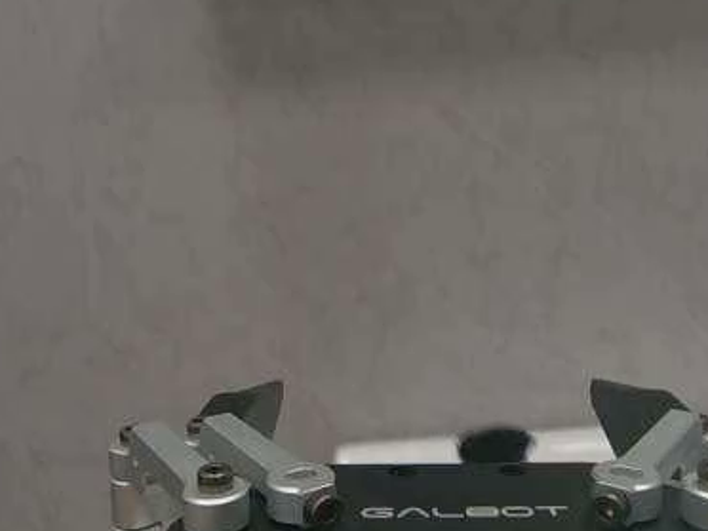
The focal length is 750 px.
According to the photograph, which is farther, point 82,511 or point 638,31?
point 82,511

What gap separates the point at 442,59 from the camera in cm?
49.0

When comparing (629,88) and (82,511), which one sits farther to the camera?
(82,511)

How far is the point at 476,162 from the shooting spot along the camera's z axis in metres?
0.502

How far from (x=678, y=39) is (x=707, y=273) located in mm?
162

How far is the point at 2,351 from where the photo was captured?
0.545m

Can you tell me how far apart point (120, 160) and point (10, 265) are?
0.108 m

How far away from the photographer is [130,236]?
52.4cm

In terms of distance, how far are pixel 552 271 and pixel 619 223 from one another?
5.6 cm

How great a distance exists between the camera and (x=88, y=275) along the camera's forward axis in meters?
0.531

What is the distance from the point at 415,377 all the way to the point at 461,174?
0.479ft

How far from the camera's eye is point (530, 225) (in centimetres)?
50.8

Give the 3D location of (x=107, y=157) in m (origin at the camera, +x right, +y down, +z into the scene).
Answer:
(-0.166, -0.074, 0.515)

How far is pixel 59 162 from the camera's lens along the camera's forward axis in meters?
0.517

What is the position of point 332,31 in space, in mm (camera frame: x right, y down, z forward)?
(-14, -155, 490)

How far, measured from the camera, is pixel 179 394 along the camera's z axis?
1.784 ft

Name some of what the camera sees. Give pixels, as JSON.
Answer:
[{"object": "dark cap", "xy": [493, 438]}]
